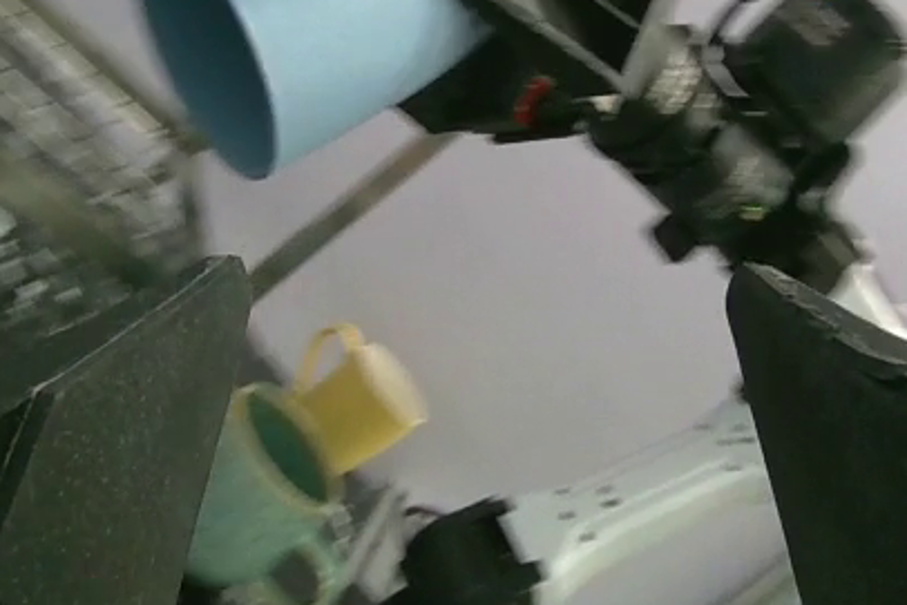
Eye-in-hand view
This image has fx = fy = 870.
Input: Estimate how far the blue cup located at (296,12) sits to the left or right of the gripper tips. Roughly is fine.
Output: left 5 cm
Input: Estimate the left/right move needed to align the gripper with the teal mug located at (275,492). Roughly is fine.
Output: left 12 cm
Input: Report the distance the blue cup located at (296,12) lies ahead of the fingertips along the gripper's heading. Roughly is fine.
Output: 9 cm
Input: Along the line the hand is pointing, how far ahead of the fingertips does the teal mug located at (275,492) lie? Roughly is fine.
Output: 10 cm
